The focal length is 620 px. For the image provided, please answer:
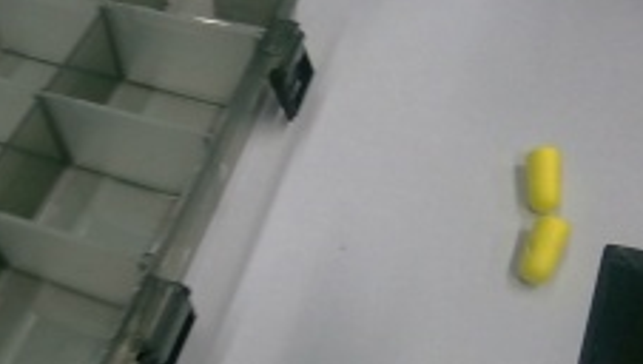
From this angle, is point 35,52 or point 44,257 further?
point 35,52

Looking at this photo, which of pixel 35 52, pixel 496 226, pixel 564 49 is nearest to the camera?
pixel 496 226

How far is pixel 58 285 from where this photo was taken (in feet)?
0.67

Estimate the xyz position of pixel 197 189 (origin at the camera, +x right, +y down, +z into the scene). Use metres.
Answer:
(-0.039, 0.002, 0.189)

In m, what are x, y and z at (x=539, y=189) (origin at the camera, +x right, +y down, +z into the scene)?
(0.078, 0.003, 0.241)

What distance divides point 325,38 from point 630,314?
0.735ft

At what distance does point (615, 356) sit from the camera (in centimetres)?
8.9

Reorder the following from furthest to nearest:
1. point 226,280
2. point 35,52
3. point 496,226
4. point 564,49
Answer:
1. point 564,49
2. point 35,52
3. point 496,226
4. point 226,280

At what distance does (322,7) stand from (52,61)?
128 millimetres

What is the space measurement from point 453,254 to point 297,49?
0.10 m

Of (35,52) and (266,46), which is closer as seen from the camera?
(266,46)

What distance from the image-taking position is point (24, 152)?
200mm

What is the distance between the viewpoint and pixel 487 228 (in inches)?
9.42

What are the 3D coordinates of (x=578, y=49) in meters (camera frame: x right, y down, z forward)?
(0.112, -0.058, 0.300)

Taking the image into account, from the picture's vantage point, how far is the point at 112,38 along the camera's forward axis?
0.24 metres

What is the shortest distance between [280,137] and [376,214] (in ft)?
0.17

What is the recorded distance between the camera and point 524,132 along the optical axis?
269 mm

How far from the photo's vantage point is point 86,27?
24.2 cm

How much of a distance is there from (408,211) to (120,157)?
109mm

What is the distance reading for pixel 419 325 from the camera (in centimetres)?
21.4

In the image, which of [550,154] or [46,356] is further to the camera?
[550,154]

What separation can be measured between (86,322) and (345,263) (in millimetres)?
93

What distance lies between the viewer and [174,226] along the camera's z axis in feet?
0.59
